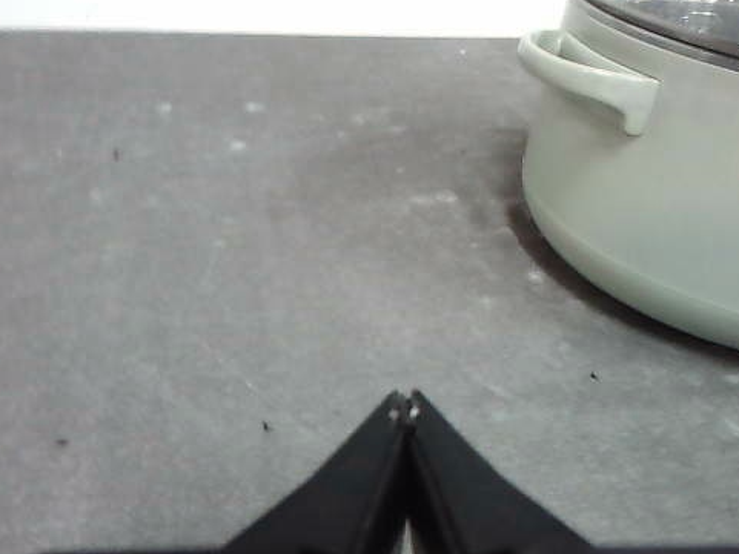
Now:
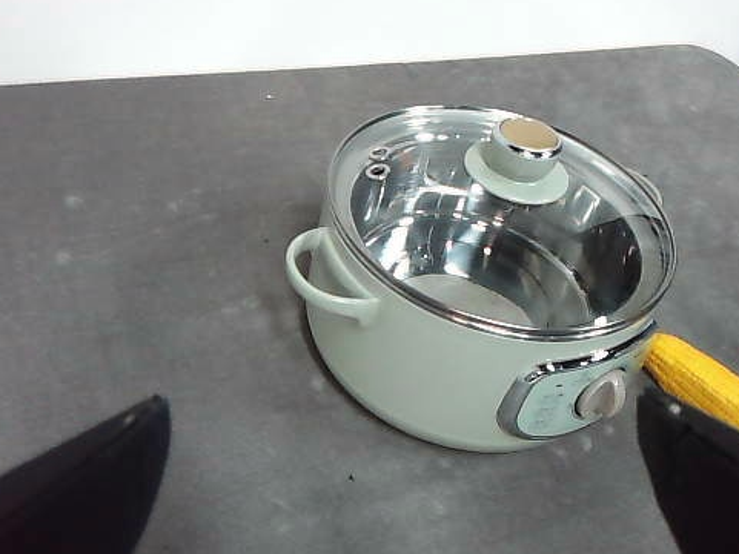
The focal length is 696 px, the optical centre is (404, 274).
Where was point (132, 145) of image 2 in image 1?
[318, 75]
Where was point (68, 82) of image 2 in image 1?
[258, 32]
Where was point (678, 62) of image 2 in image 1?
out of view
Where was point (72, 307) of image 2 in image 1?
[242, 182]
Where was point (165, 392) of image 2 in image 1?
[343, 261]
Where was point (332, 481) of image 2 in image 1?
[567, 376]
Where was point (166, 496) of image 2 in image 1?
[339, 360]
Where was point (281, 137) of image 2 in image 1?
[477, 79]
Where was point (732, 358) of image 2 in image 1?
out of view
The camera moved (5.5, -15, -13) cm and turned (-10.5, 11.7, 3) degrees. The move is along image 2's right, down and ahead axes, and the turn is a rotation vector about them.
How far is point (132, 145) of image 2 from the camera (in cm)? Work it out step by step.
Match in image 1: (318, 75)
Lens distortion: small
Corrected for the turn = (318, 75) rotated by (10.5, -11.7, -3) degrees = (139, -78)
Shift in y = -78 − 145 = -223 px
Pixels from centre = -78 − 274 = -352 px
Depth = (focal length × move down − pixels from centre × move ahead) ÷ shift = (696 × (-15) − (-352) × (-13)) ÷ (-223) = (-10440 − 4576) ÷ (-223) = -15016 ÷ (-223) = 67.3 cm
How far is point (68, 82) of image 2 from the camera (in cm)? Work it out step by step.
Match in image 1: (258, 32)
Lens distortion: small
Corrected for the turn = (258, 32) rotated by (10.5, -11.7, -3) degrees = (60, -134)
Shift in y = -134 − 82 = -216 px
Pixels from centre = -134 − 274 = -408 px
Depth = (focal length × move down − pixels from centre × move ahead) ÷ shift = (696 × (-15) − (-408) × (-13)) ÷ (-216) = (-10440 − 5304) ÷ (-216) = -15744 ÷ (-216) = 72.9 cm
